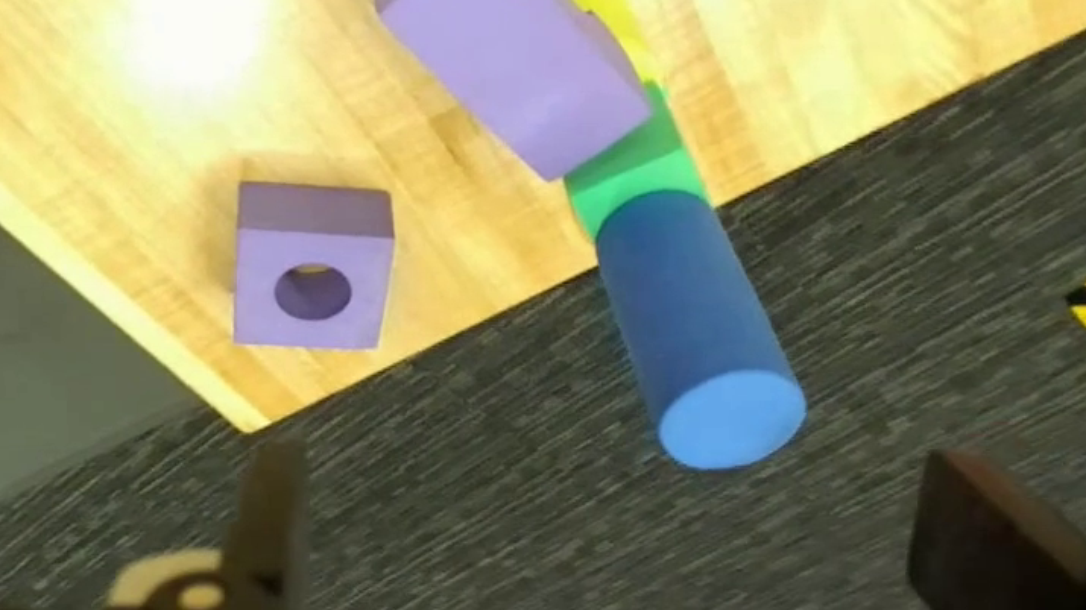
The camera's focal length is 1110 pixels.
How long is the blue cylinder @ 707,358 physically?
1. 8 cm 2. 1 cm 3. 2 cm 4. 4 cm
=> 1. 8 cm
Before I do anything, I need to know how wide the blue cylinder @ 707,358 is.
1. 4 cm 2. 2 cm
=> 1. 4 cm
Give the depth of the blue cylinder @ 707,358 relative to the camera.
1. 50 cm 2. 28 cm 3. 155 cm 4. 88 cm
=> 2. 28 cm
